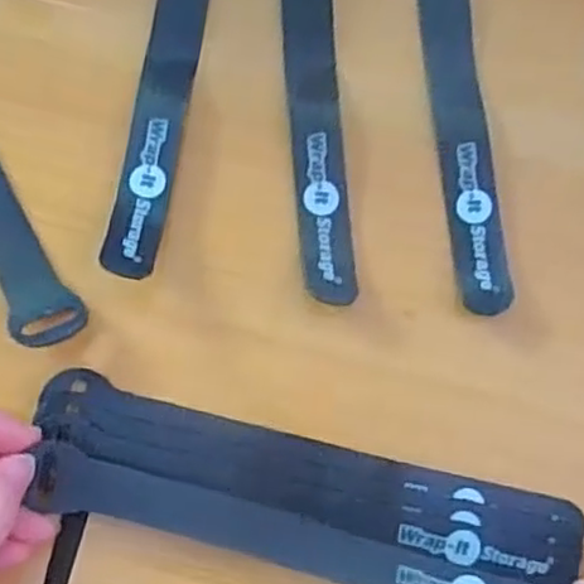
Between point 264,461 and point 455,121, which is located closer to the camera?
point 264,461

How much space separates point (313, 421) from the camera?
31.0cm

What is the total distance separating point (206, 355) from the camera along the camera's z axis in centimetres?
31.5

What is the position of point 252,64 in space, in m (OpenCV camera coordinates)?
(-0.015, -0.087, 0.345)

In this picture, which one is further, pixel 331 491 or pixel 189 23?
pixel 189 23

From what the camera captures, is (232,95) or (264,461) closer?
(264,461)

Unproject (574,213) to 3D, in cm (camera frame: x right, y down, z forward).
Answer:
(10.9, -2.9, 33.7)

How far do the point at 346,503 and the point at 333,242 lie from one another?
9.7 centimetres

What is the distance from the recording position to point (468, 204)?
1.095 feet

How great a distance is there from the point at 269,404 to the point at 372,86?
131mm

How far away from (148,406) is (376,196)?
11.7 cm

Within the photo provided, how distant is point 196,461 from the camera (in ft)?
0.994

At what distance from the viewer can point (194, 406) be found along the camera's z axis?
0.310 metres

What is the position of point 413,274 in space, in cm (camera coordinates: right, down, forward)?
(4.6, -0.6, 32.6)

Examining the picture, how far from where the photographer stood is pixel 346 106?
1.122 ft

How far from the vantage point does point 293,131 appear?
33.4cm

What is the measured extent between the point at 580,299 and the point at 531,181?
0.163ft

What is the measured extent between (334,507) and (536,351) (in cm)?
9.6

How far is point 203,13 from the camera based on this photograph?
1.143ft

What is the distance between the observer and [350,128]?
33.9cm

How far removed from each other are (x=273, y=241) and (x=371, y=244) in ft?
0.122
